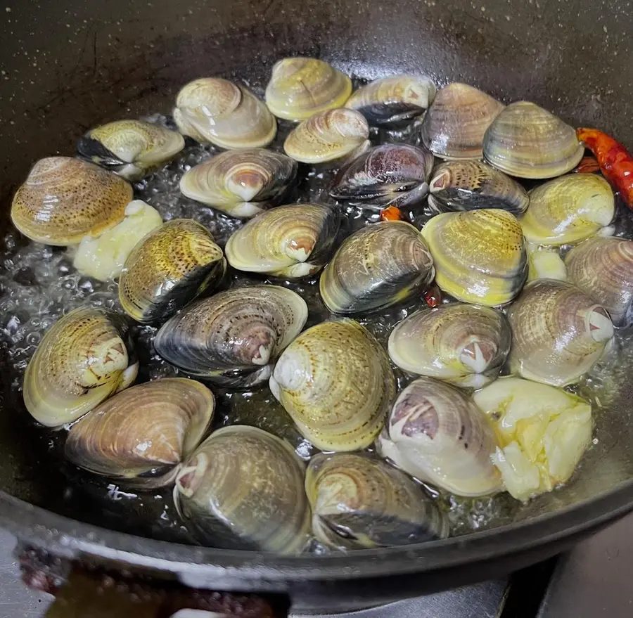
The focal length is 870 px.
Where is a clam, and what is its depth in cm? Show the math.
Pixel: (233, 333)
Opposite edges: (160, 354), (306, 312)
Size in pixels = √((306 − 160)² + (354 − 312)²) = 152 px
Physical size ≈ 5.0 cm
Depth = focal length × physical size / size in pixels = 870 × 5.0 / 152 = 28.6 cm
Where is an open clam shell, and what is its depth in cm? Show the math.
Pixel: (143, 431)
Opposite edges: (71, 462), (214, 403)
Size in pixels = √((214 − 71)² + (462 − 403)²) = 155 px
Physical size ≈ 4.8 cm
Depth = focal length × physical size / size in pixels = 870 × 4.8 / 155 = 26.9 cm
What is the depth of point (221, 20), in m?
0.370
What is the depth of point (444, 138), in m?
0.337
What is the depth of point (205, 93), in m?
0.341
